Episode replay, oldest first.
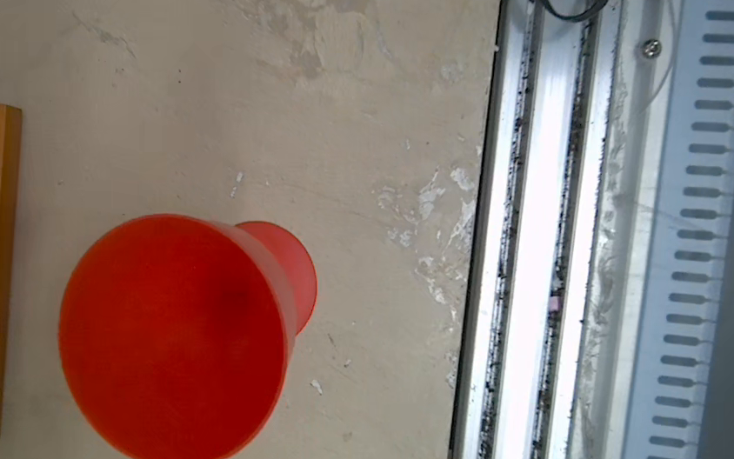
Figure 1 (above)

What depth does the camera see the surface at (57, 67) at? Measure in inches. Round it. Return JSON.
{"estimate_in": 14}
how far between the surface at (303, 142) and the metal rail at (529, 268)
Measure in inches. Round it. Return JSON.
{"estimate_in": 6}
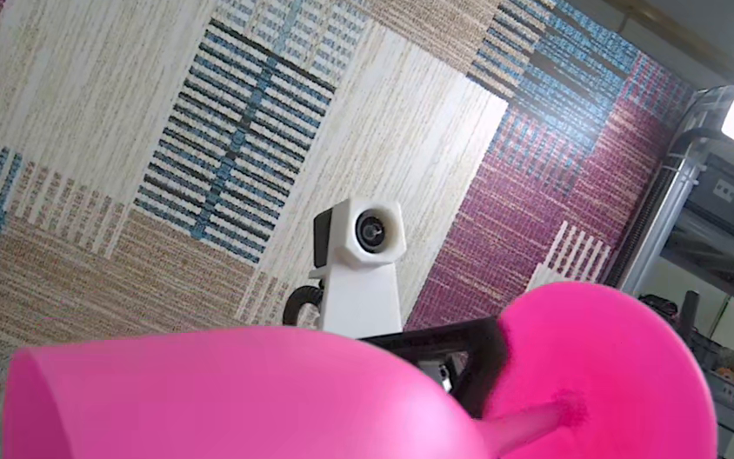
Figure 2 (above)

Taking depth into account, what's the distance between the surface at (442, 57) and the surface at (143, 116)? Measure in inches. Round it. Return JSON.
{"estimate_in": 14}
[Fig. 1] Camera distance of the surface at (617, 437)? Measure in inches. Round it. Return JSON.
{"estimate_in": 14}
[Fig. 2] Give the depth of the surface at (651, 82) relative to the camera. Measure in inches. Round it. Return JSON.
{"estimate_in": 32}
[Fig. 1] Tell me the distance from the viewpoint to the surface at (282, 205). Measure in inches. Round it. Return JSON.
{"estimate_in": 14}
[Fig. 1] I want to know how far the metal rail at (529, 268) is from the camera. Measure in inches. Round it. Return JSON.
{"estimate_in": 14}
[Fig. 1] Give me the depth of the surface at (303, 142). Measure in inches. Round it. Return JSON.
{"estimate_in": 14}
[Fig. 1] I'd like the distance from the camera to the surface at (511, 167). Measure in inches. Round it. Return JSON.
{"estimate_in": 14}
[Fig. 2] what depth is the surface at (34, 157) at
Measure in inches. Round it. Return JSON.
{"estimate_in": 24}
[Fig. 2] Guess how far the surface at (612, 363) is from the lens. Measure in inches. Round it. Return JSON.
{"estimate_in": 7}
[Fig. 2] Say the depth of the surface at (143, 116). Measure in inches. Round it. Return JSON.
{"estimate_in": 25}
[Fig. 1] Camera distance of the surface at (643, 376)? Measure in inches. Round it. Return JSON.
{"estimate_in": 14}
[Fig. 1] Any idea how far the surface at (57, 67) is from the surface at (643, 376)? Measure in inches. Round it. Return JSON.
{"estimate_in": 16}
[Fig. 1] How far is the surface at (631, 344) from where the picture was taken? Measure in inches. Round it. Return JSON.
{"estimate_in": 14}
